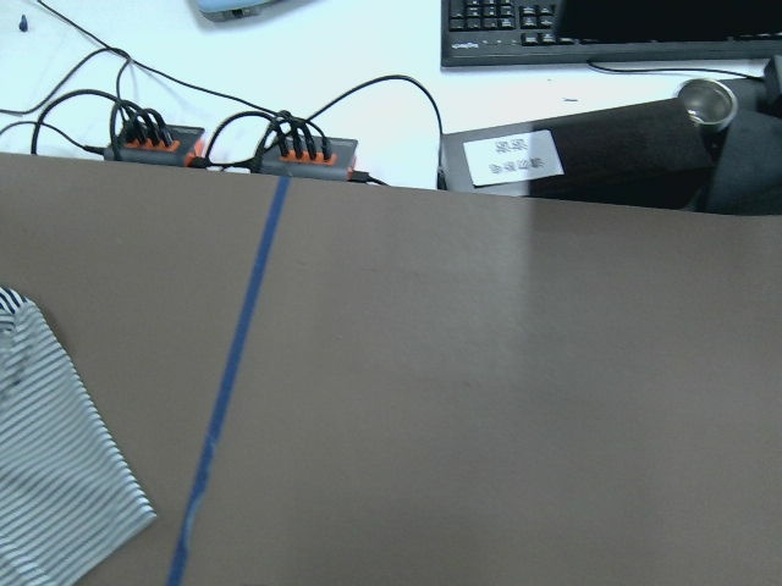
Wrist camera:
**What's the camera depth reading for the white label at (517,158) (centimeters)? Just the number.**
50.9

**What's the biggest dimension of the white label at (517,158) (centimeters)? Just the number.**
8.0

